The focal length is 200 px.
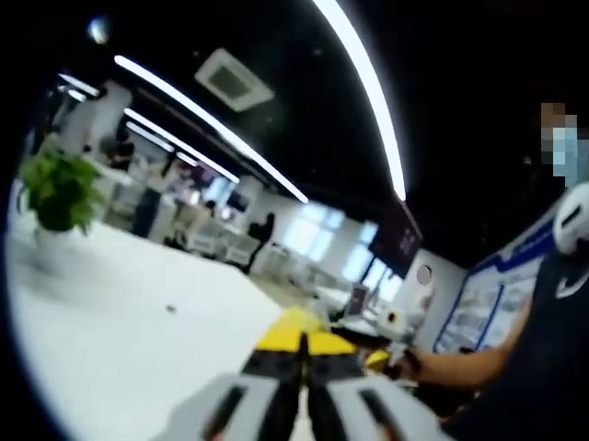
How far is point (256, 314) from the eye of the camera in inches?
32.17

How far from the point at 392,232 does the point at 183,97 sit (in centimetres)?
384.4

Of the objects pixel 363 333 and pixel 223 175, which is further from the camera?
pixel 223 175

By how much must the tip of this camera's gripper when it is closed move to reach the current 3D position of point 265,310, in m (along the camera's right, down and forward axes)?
(-0.194, 0.310, 0.788)

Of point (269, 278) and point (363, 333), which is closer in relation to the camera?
point (363, 333)

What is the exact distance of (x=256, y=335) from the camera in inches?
25.18

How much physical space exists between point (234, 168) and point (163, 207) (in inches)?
148.44

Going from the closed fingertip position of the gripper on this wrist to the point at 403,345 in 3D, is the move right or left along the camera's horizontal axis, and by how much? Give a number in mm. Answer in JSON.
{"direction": "right", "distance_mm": 185}

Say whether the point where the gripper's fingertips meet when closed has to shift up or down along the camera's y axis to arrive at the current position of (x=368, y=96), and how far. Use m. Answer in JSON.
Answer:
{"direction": "up", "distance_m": 1.249}

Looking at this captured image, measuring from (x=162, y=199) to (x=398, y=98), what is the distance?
3.36 metres

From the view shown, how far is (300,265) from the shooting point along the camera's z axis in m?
4.97

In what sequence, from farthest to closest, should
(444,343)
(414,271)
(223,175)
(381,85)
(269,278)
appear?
(223,175), (269,278), (414,271), (444,343), (381,85)

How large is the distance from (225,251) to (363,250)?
3185 mm

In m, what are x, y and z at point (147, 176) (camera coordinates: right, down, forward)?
(-2.140, -0.860, 1.871)

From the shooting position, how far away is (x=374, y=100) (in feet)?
4.03

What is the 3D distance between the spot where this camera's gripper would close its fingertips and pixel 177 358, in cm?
42.1

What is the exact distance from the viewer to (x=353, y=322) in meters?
1.07

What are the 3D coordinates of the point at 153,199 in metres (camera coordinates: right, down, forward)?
(-2.061, -0.545, 1.985)

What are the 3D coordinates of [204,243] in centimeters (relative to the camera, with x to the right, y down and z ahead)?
(-142.0, 4.7, 248.8)

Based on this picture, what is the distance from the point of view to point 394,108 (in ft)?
5.12

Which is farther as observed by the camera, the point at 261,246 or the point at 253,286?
the point at 261,246

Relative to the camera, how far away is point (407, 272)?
3.944 ft

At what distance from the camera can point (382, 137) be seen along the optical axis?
162.7 centimetres

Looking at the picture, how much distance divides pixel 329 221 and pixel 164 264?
472.8 cm

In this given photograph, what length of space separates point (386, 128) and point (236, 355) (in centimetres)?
197.6

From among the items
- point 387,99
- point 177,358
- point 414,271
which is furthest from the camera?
point 414,271

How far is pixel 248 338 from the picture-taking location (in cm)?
59.3
